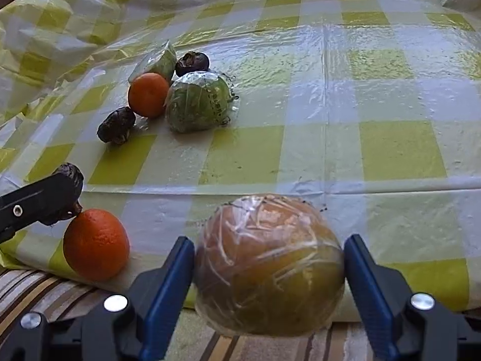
Suppose an object were set at the exact midpoint of the dark fruit seen at (191, 62) and the orange seen at (94, 241). Would it show up left of the dark fruit seen at (191, 62) in the image?
yes
For someone opposite the camera, to bring the orange seen at (94, 241) closer to the dark fruit seen at (191, 62), should I say move it to your left or right?
left
